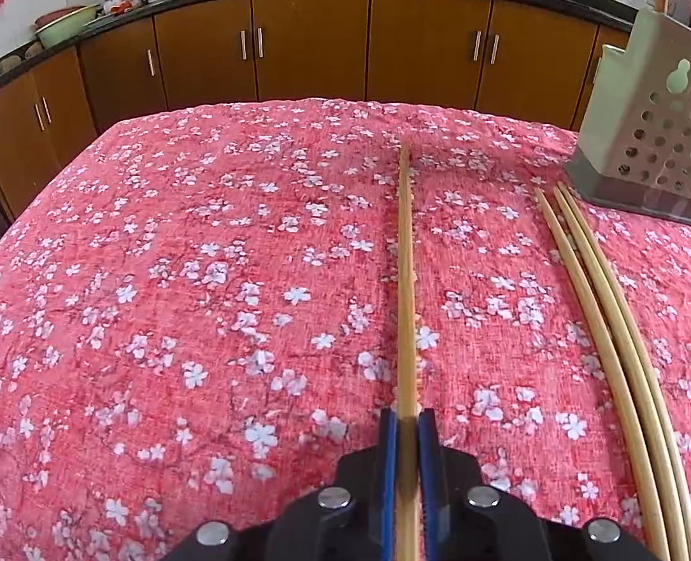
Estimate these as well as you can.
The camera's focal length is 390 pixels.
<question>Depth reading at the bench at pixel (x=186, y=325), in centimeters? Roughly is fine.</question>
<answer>Roughly 16 centimeters.</answer>
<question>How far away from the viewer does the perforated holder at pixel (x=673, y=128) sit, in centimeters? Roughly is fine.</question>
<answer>Roughly 17 centimeters.</answer>
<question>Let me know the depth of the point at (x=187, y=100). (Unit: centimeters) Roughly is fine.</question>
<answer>Roughly 125 centimeters.</answer>
